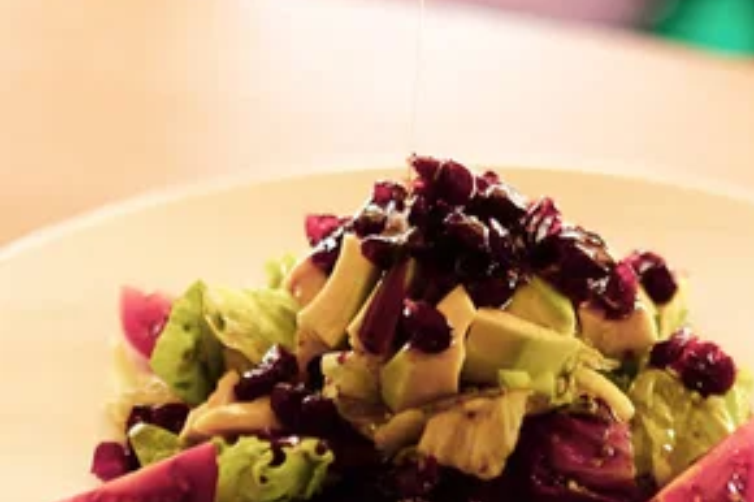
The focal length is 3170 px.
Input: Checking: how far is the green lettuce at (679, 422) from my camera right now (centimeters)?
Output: About 80.0 centimeters
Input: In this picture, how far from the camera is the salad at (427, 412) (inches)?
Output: About 30.4 inches
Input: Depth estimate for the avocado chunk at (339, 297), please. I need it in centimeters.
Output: About 79.9 centimeters
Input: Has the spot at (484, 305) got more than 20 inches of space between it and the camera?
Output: Yes
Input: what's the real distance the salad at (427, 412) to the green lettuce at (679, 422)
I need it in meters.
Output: About 0.069 meters
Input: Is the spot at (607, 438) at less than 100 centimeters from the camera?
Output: Yes
